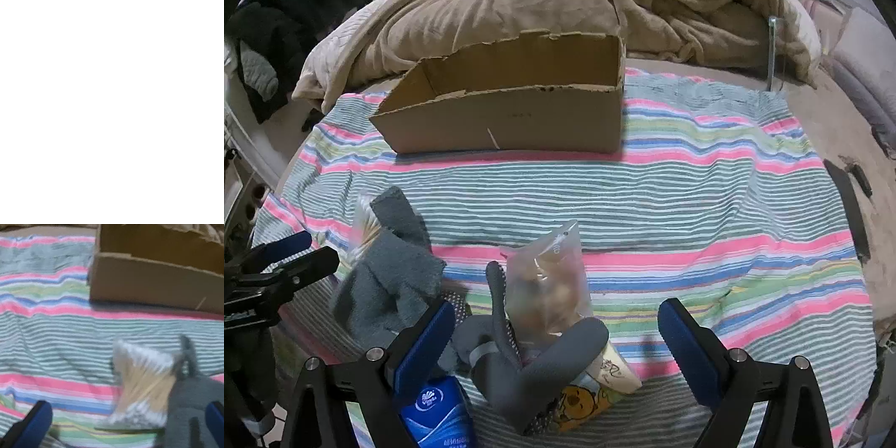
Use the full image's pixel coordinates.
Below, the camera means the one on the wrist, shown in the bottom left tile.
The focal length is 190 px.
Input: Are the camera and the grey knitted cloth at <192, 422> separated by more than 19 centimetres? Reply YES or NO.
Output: NO
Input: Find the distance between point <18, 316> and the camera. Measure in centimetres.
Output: 19.9 centimetres
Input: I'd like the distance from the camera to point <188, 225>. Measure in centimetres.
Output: 41.1 centimetres
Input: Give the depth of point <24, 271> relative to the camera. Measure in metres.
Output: 0.259 metres
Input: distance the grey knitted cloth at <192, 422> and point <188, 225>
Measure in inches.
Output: 19.4 inches
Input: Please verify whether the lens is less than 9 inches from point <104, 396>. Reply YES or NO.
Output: YES
